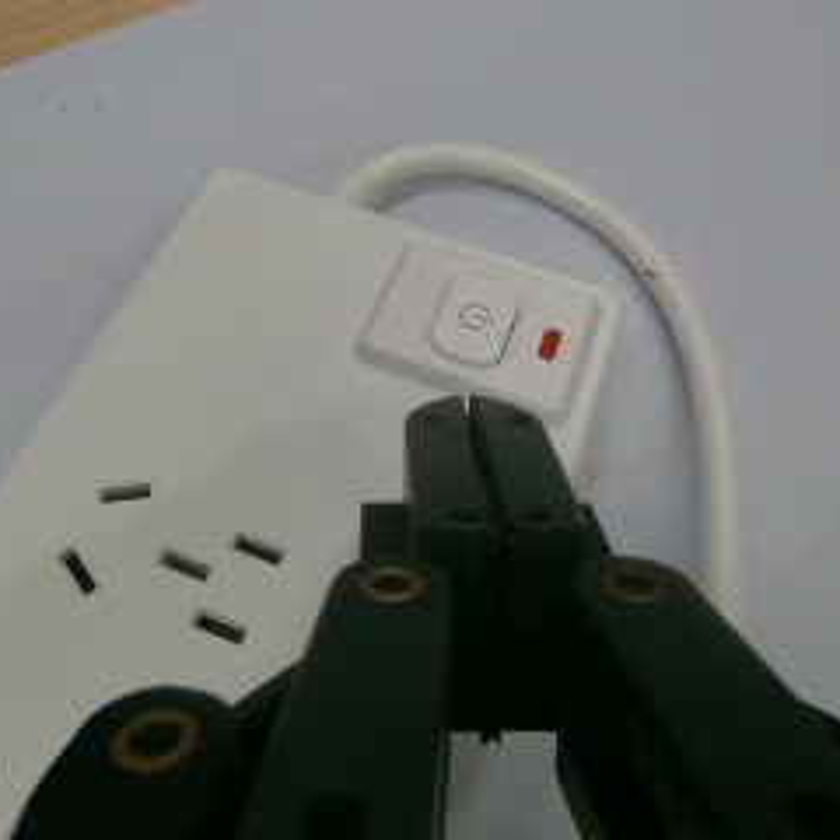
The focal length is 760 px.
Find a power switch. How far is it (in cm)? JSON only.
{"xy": [477, 309], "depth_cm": 13.5}
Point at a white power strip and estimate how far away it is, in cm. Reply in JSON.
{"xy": [159, 540], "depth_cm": 11.6}
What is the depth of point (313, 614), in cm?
11.1
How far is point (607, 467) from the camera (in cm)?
15.2
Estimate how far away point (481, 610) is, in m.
0.080
